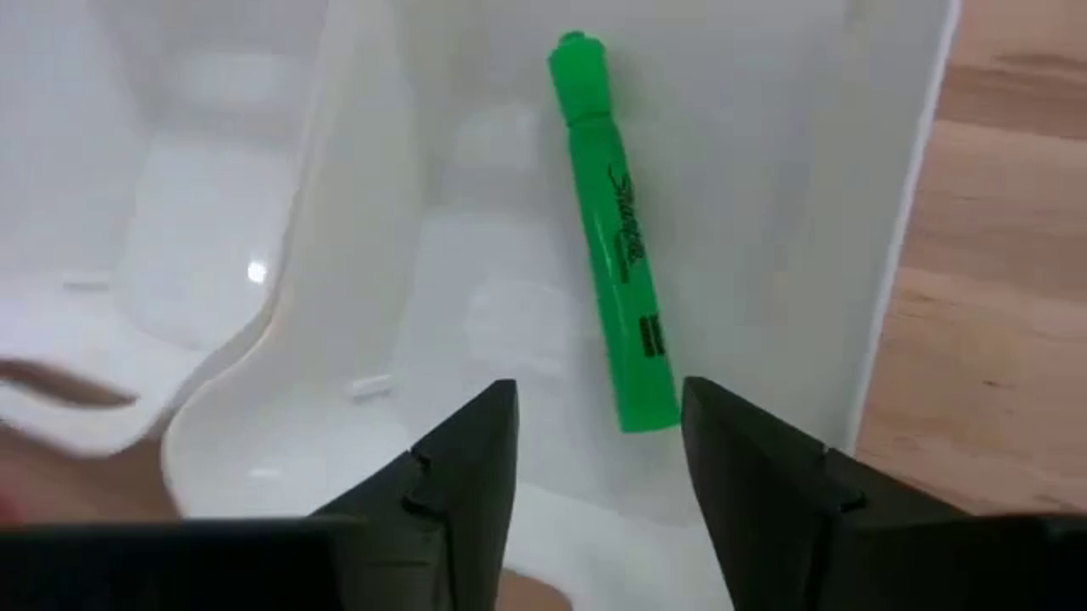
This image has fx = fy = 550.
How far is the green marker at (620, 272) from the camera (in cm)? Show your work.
Real span ~ 12.4 cm
Edges: (573, 33), (652, 429)
Span in the image = sqrt((652 - 573)**2 + (429 - 33)**2) = 404 px
Distance = focal length * real span / span in the image = 550 * 12.4 / 404 = 16.9 cm
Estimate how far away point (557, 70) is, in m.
0.172
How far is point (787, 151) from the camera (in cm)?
16.6
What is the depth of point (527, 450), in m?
0.183
